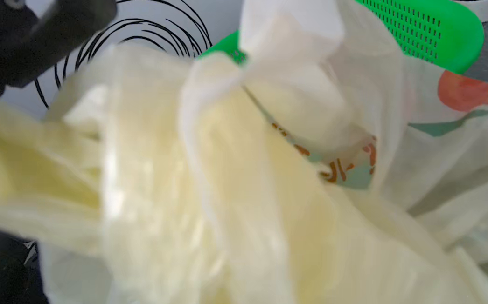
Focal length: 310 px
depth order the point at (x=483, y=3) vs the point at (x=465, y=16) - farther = point at (x=483, y=3)
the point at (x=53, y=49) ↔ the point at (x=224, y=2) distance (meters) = 0.607
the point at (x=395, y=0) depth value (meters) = 0.357
